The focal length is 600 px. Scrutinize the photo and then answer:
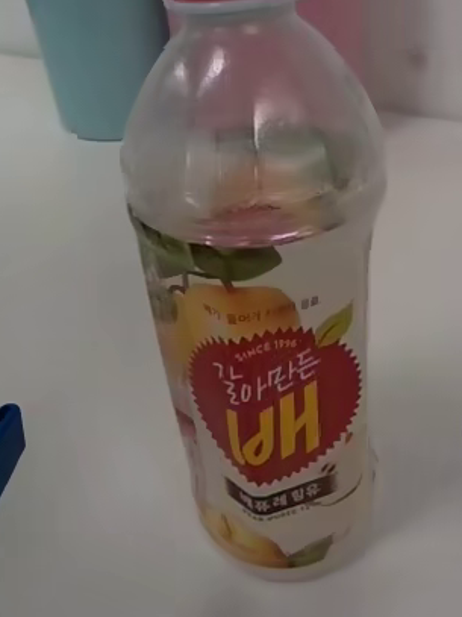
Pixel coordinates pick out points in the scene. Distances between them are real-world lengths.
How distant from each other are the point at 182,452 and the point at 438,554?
106mm

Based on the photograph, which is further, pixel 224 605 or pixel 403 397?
pixel 403 397

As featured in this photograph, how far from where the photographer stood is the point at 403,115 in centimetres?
51.9

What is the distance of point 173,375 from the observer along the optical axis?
6.84 inches

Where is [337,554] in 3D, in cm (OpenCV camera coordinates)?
(3.6, 8.3, 21.0)

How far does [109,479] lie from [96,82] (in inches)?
14.63

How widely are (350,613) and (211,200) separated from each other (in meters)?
0.151

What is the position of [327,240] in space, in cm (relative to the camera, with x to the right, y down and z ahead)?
(2.2, -1.6, 13.5)

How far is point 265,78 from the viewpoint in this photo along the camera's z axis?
12.1 centimetres

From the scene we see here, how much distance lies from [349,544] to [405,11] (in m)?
0.435

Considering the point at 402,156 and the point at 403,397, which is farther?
the point at 402,156

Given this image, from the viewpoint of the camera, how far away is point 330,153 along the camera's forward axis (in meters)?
0.127

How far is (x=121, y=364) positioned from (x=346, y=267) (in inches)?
7.38

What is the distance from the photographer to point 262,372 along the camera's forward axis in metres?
0.153

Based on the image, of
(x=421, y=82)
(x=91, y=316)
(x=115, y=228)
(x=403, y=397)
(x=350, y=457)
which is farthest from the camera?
(x=421, y=82)

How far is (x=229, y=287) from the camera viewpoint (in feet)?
0.449

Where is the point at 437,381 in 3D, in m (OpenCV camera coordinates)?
(0.094, 0.033, 0.275)

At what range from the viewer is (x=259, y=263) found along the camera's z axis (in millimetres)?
133

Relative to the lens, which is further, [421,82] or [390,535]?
[421,82]

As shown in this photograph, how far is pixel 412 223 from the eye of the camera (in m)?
0.378

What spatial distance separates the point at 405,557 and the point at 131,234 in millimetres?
268

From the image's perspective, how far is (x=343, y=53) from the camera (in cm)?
42.7

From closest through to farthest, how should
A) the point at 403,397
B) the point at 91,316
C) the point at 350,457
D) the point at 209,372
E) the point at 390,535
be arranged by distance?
the point at 209,372 < the point at 350,457 < the point at 390,535 < the point at 403,397 < the point at 91,316
